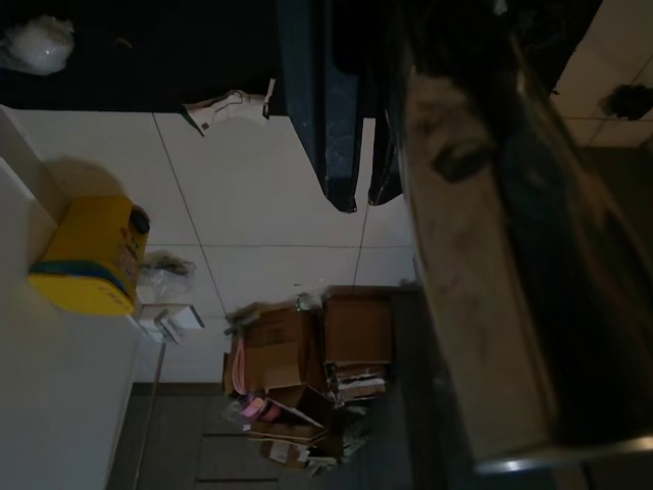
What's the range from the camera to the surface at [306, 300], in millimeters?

about 1537 mm

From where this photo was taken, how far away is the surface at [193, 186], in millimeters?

about 1056 mm

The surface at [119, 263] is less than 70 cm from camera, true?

no

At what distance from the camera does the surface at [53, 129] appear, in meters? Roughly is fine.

about 0.90 m

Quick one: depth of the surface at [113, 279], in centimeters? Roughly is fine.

about 97 cm

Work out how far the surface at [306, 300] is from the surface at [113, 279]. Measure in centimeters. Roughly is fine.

about 73 cm

